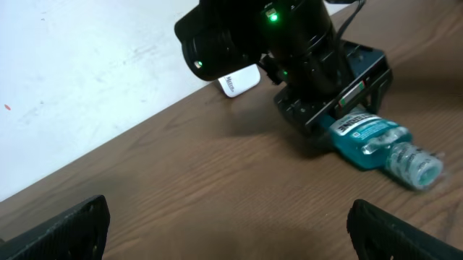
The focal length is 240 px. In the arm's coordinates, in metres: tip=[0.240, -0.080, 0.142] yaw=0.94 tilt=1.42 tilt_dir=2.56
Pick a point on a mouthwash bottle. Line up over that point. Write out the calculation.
Mouthwash bottle: at (372, 141)
Going straight down, the gripper lands: below the image
Error right in the image ≈ 0.111 m
Error up in the image ≈ 0.126 m
Image right, in the arm's axes = (cos(yaw), sin(yaw)) = (cos(0.94), sin(0.94)) = (0.590, 0.808)
Image up, in the arm's axes = (-sin(yaw), cos(yaw)) = (-0.808, 0.590)
Move = error right · image right + error up · image up = 0.111 · (0.590, 0.808) + 0.126 · (-0.808, 0.590) = (-0.036, 0.164) m
Target = tip + move = (0.240, -0.080) + (-0.036, 0.164) = (0.204, 0.084) m
Length of the move = √((-0.036)² + 0.164²) = 0.168 m
Lined up to begin with (within 0.02 m)? 0.168 ≥ 0.02, so no
